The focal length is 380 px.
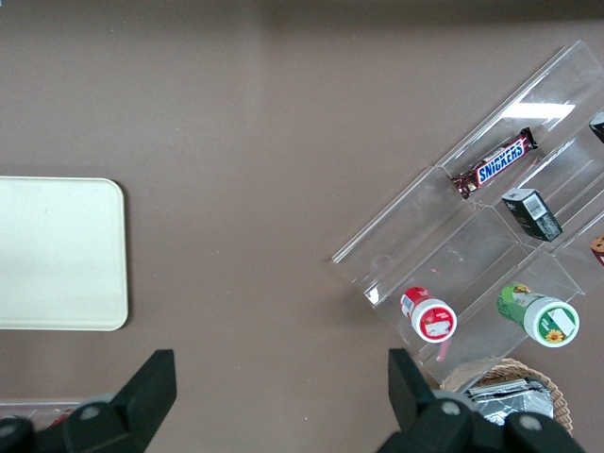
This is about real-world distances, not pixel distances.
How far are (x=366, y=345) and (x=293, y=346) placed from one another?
125mm

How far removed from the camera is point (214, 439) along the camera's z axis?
2.160ft

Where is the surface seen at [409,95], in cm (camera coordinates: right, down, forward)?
(15.9, -20.1, 59.0)

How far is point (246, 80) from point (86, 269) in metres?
0.41

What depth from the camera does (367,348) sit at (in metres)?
0.64

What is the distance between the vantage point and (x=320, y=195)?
607 millimetres

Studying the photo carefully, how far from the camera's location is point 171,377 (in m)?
0.14

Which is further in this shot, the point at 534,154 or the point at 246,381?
the point at 246,381

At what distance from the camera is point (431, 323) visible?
1.487 ft

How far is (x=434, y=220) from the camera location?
2.001ft

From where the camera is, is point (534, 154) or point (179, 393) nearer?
point (534, 154)

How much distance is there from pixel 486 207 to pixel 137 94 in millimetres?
573

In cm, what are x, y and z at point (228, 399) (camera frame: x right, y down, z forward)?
(-13.6, 30.4, 64.9)

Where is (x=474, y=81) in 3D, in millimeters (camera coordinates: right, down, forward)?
(259, -222, 587)

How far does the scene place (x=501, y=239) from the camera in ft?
2.01

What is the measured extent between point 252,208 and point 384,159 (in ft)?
0.74

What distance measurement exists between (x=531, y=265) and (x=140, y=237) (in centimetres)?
63.1

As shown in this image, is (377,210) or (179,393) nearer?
(377,210)

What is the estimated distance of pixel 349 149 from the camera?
0.60m

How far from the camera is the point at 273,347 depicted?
0.64 metres

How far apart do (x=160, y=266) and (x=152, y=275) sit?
2.1 centimetres
